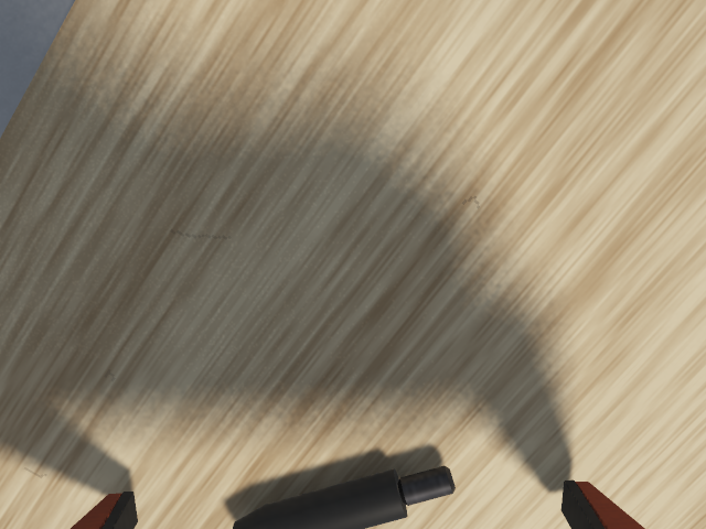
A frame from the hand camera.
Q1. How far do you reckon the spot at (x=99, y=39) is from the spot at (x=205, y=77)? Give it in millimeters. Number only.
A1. 18

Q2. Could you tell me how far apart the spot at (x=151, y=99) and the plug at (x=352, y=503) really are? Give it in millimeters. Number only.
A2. 85

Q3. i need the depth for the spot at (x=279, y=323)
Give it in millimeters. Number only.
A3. 105

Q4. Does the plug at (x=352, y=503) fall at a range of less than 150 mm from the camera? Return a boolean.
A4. True

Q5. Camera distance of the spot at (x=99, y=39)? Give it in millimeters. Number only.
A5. 91

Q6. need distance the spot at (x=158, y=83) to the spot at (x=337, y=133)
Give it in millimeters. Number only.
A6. 32

